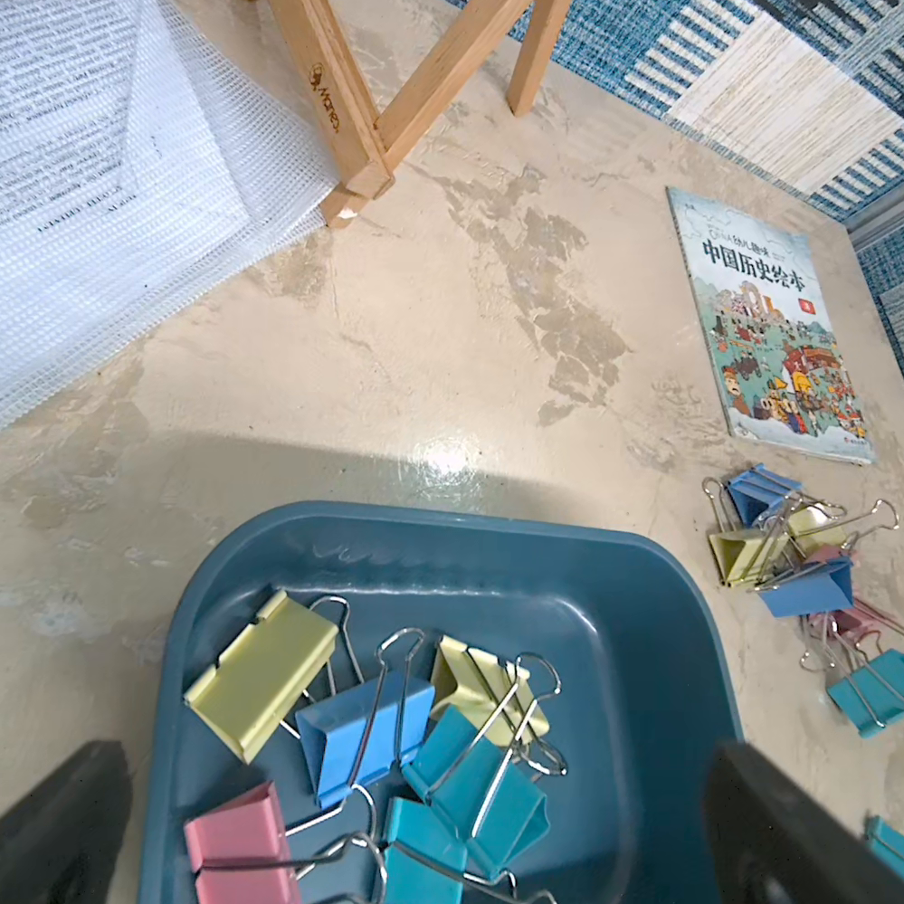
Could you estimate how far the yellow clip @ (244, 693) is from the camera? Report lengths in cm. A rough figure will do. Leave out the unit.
22
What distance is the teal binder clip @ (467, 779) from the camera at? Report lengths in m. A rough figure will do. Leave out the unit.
0.23
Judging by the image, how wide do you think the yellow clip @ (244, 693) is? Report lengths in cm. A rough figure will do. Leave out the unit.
3
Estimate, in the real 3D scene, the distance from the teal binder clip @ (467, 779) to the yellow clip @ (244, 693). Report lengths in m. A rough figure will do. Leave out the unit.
0.09
